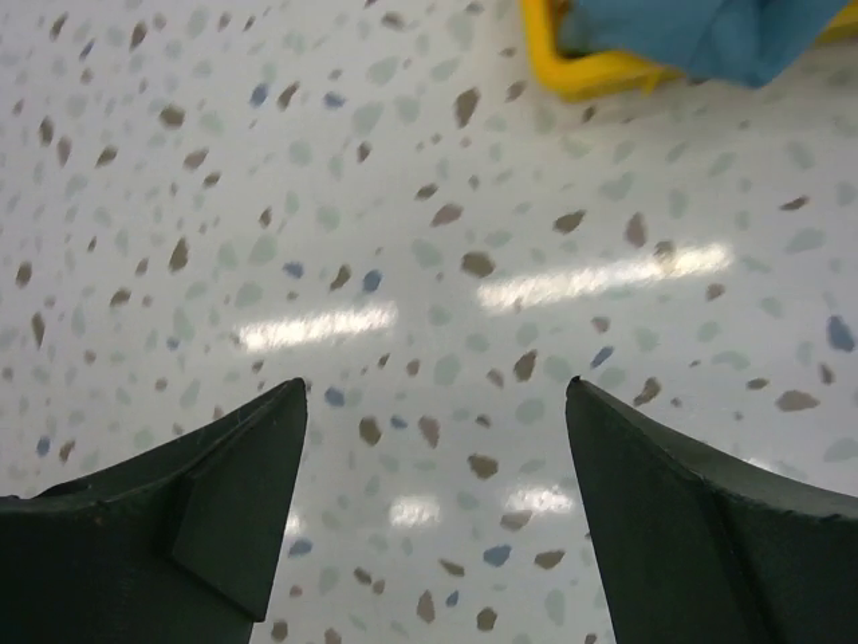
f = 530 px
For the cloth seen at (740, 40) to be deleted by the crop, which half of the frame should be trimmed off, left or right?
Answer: right
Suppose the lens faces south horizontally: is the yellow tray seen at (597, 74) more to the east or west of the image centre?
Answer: west
